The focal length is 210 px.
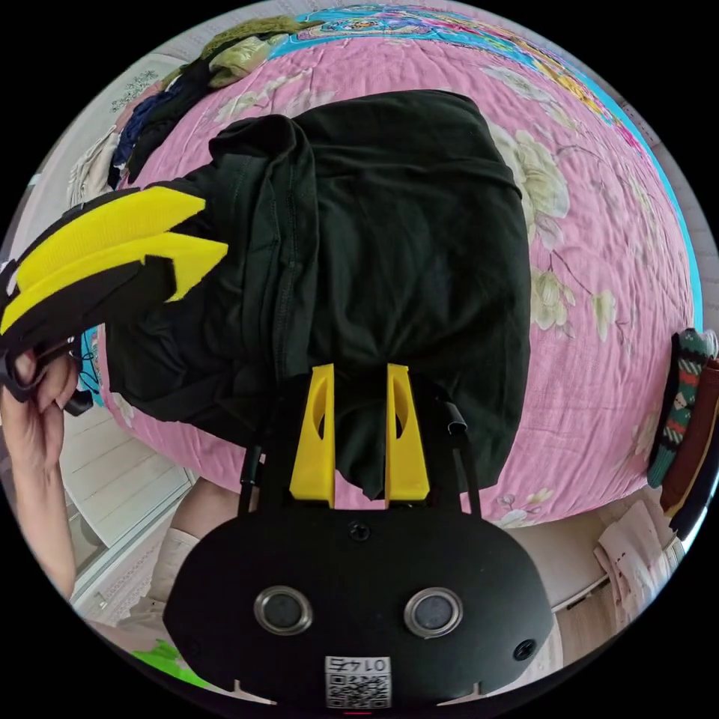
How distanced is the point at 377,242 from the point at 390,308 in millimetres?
61

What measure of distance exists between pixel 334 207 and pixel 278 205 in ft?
0.17

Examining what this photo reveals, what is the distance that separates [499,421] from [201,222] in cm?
38.6

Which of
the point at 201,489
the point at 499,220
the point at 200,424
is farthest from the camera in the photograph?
the point at 201,489

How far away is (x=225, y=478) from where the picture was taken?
295 millimetres

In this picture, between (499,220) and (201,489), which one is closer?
(499,220)

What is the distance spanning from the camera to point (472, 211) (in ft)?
0.46

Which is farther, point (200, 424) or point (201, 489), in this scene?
point (201, 489)

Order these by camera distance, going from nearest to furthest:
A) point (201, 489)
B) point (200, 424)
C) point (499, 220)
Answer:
point (499, 220) → point (200, 424) → point (201, 489)

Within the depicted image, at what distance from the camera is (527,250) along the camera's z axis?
13.9cm

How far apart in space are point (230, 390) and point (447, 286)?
0.24 m

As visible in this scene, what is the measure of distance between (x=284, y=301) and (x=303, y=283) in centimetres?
2.3

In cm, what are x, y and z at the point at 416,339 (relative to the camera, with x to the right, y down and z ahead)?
(4.7, -2.3, 17.3)

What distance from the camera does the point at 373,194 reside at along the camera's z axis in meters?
0.16

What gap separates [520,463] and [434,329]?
20.9 cm

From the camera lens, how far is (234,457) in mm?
270

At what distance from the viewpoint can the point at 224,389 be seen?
0.682 feet

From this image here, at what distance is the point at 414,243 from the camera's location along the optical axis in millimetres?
160

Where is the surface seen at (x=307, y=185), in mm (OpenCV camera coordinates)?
(-48, -161, 142)

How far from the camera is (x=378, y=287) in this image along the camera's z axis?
6.60 inches

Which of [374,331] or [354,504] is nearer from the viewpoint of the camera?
[374,331]

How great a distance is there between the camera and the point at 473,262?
14.7cm

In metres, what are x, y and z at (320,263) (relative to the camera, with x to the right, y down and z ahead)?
(-0.036, -0.090, 0.170)
